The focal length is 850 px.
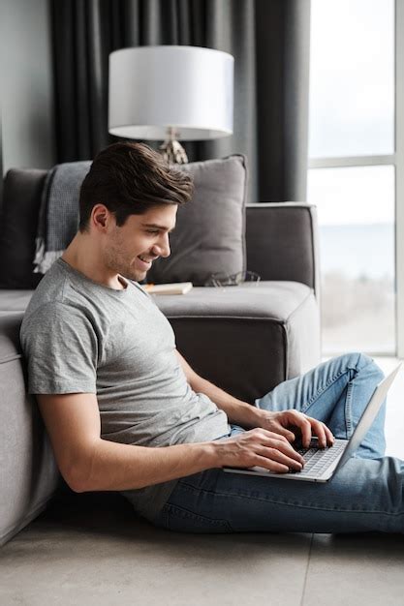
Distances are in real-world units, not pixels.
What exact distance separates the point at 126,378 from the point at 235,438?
268 mm

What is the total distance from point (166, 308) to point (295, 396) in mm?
428

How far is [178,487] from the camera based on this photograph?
163 centimetres

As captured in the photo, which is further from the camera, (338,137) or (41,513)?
(338,137)

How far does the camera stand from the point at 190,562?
1.55 m

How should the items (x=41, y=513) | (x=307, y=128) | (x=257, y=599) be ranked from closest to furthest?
(x=257, y=599) → (x=41, y=513) → (x=307, y=128)

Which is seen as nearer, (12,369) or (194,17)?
(12,369)

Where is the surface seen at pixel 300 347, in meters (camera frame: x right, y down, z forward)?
(0.28, 0.13, 2.41)

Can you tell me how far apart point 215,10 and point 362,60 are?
0.74 m

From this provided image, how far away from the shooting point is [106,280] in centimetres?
166

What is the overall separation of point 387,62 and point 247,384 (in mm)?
2362

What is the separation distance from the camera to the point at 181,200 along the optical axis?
5.28ft

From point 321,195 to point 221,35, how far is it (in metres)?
0.90

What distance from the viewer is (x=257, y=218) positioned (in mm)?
3115

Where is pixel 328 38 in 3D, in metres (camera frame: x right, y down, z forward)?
(0.61, -1.27, 4.06)

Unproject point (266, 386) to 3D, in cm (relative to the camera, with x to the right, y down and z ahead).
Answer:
(17, 22, 220)

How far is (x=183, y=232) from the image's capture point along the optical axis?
2900 millimetres

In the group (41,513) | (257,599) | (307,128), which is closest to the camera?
(257,599)

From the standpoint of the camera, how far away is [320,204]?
4.18 m

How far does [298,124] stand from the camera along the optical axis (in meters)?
3.91

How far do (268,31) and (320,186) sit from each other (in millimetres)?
774

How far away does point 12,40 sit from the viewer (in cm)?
377

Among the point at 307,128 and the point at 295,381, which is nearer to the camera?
the point at 295,381
